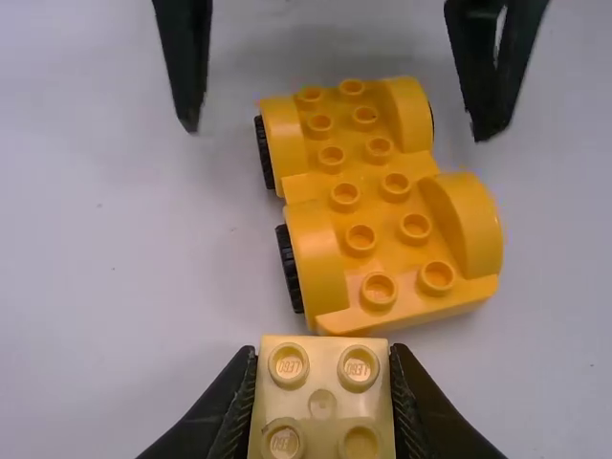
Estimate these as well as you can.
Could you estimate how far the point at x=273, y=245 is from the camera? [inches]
That's 5.2 inches.
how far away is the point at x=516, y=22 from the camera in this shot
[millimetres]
Somewhere near 111 millimetres.
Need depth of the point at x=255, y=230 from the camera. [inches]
The point at x=255, y=230 sits about 5.3 inches away.
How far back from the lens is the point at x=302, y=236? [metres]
It's 0.096 metres away.
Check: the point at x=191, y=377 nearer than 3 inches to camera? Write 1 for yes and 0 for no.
0
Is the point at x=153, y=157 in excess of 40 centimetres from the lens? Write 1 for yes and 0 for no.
0
